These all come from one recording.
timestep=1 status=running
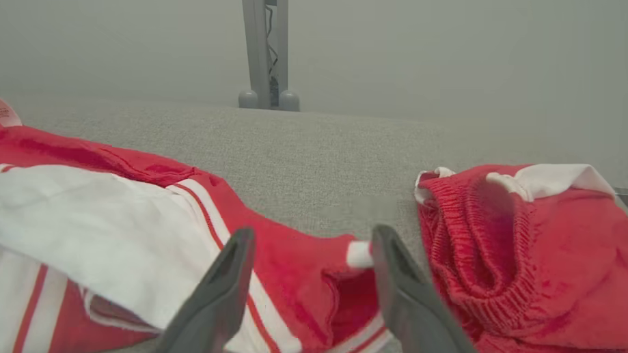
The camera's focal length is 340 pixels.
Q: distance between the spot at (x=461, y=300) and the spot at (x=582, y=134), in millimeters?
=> 691
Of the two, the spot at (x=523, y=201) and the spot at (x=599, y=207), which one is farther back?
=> spot at (x=599, y=207)
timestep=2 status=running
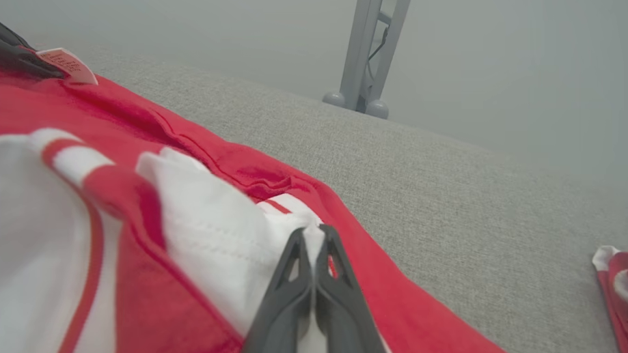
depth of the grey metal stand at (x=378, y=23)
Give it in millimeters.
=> 506
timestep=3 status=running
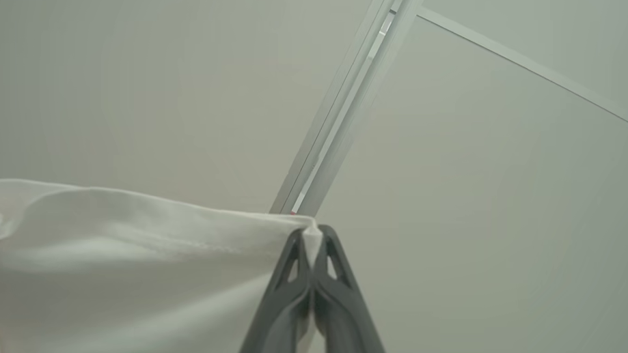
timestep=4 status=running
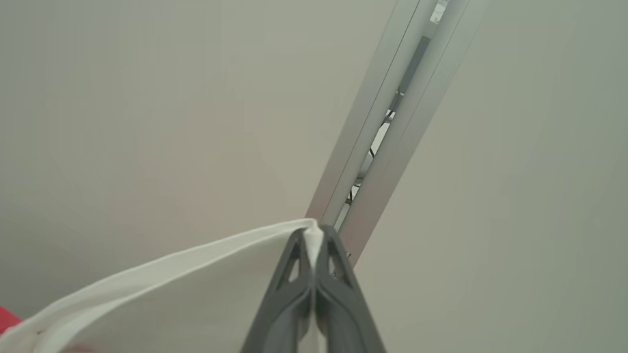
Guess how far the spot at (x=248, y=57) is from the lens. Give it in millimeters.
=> 359
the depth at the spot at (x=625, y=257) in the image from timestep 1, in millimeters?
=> 198
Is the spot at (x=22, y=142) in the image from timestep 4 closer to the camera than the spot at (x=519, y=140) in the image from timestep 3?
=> Yes.
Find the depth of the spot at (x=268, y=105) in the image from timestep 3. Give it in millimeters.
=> 525
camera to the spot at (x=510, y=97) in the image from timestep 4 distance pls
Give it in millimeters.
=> 313
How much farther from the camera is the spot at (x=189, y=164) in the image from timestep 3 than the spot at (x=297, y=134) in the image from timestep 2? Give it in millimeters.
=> 280
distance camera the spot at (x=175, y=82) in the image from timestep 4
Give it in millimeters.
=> 383
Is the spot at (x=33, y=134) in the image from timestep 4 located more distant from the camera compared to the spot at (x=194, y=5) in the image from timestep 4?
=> Yes.
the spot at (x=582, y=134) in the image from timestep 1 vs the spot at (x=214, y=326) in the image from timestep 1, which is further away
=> spot at (x=582, y=134) in the image from timestep 1
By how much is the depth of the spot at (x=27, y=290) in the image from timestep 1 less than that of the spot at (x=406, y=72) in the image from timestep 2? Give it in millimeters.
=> 390
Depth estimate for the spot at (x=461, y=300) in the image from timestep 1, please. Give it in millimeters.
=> 162
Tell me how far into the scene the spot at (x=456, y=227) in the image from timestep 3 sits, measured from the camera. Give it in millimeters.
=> 549
